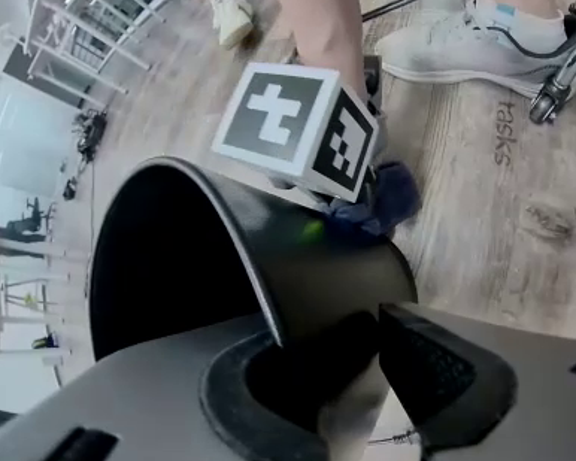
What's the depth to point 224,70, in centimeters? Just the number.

57.5

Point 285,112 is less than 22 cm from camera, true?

yes

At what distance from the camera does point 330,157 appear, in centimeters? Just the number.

12.2

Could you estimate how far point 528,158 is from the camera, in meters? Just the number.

0.168

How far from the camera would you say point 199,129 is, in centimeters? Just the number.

58.9

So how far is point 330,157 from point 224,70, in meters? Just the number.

0.654

